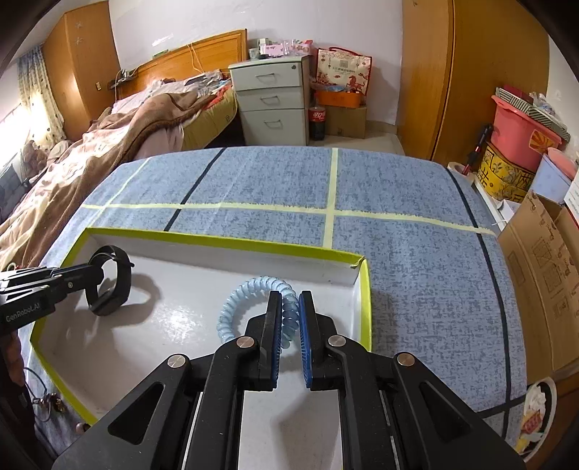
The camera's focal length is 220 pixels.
[request] what is the distance from camera to the spot at pixel <263, 136> minus the distance to the spot at pixel <421, 222>
Give it in inches. No need to be exact. Use a full sentence.
[reply] The spot at pixel <263, 136> is farther from the camera than the spot at pixel <421, 222> by 42 inches.
[request] Estimate how far from the lens the spot at pixel <309, 167> is. Give it in inches. No need to be exact. Use a full sentence.
[reply] The spot at pixel <309, 167> has a depth from the camera of 9 inches.
[request] Depth reading at the spot at pixel <406, 118>, in inches? No need to be exact. Use a full sentence.
[reply] The camera's distance to the spot at pixel <406, 118> comes out to 40 inches.
